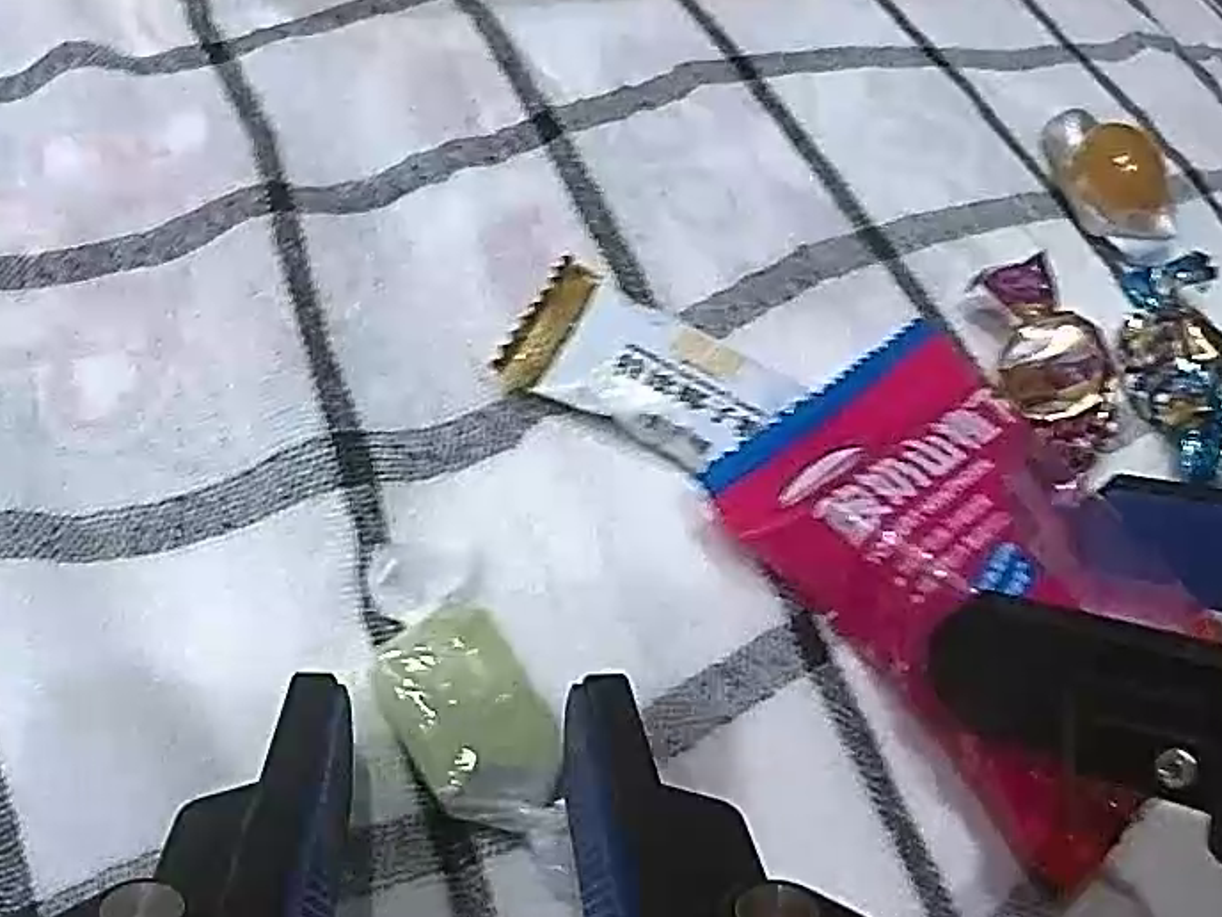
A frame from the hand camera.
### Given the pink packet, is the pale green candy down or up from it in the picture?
down

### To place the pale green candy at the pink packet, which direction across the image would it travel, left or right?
right

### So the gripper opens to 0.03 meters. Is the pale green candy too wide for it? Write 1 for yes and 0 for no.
0

